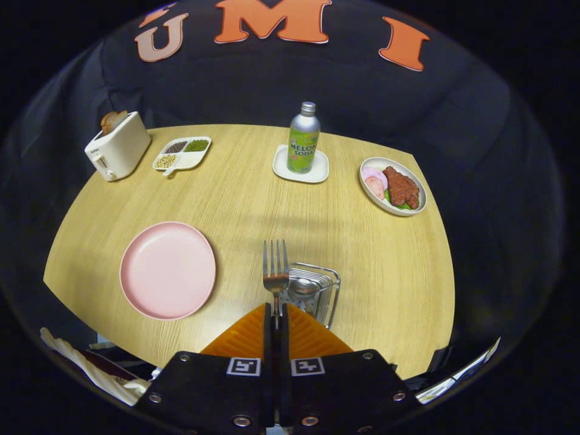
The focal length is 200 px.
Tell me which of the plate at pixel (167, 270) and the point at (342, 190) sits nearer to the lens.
The plate at pixel (167, 270), it seems.
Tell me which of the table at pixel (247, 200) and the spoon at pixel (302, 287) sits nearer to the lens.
The spoon, it seems.
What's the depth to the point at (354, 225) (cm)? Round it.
Estimated at 40 centimetres.
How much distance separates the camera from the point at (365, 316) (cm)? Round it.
Somewhere near 29 centimetres.
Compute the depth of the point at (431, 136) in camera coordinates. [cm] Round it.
Maybe 55 centimetres.
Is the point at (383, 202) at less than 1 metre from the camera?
yes
